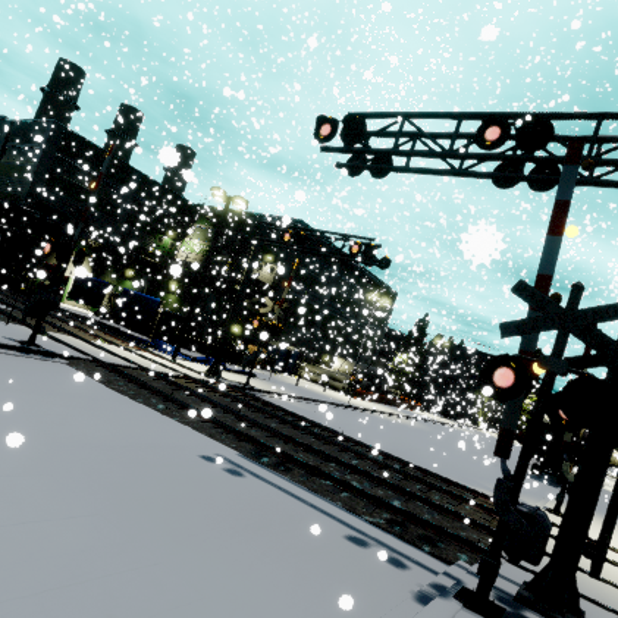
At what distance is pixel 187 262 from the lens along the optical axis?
4992cm

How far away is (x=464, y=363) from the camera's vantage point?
3010 inches

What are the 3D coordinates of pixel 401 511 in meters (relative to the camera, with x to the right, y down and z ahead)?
(2.17, 4.72, 10.41)

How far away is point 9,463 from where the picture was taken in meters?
7.51

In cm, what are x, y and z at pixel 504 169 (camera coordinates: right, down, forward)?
(449, -314, 1064)

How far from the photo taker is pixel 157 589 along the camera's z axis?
5234 mm

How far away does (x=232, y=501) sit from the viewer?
868 centimetres

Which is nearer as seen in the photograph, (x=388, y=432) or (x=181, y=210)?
(x=388, y=432)

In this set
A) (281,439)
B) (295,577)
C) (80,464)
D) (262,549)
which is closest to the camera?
(295,577)

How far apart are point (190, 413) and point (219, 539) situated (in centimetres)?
269

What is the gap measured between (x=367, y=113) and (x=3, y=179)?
46521 millimetres

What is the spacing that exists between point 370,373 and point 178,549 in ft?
157

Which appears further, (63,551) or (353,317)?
(353,317)

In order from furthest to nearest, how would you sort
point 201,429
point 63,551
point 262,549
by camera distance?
point 201,429 > point 262,549 > point 63,551

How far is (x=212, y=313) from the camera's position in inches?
1609

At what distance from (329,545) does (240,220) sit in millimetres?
44480

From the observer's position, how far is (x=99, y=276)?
162 feet

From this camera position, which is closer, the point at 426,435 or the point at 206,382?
the point at 206,382

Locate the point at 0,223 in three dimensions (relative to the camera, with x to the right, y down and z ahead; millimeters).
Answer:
(-27263, -7324, 45132)

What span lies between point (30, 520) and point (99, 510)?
3.18 feet

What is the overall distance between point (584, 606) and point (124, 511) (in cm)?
817

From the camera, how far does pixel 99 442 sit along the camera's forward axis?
32.1 feet

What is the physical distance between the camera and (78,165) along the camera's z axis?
4626 cm
